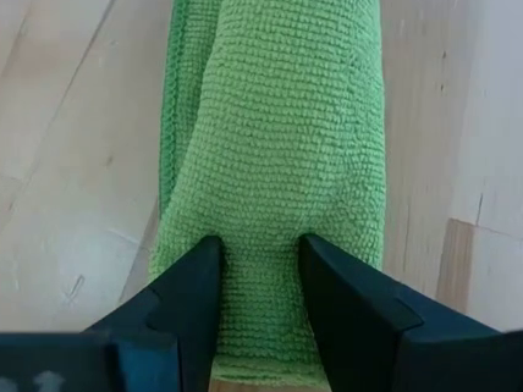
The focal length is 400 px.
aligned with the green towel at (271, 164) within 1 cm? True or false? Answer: false
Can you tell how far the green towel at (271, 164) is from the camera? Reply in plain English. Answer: Looking through the camera, the green towel at (271, 164) is about 10.2 cm away.
